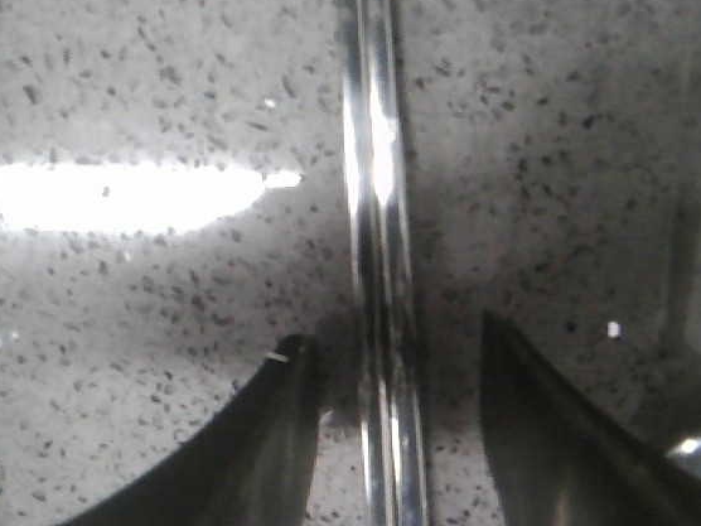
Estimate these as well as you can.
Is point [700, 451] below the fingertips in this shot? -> yes
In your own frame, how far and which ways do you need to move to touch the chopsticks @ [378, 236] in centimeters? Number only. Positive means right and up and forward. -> [-0.6, 2.4, 1.3]
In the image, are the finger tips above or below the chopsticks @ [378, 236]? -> below
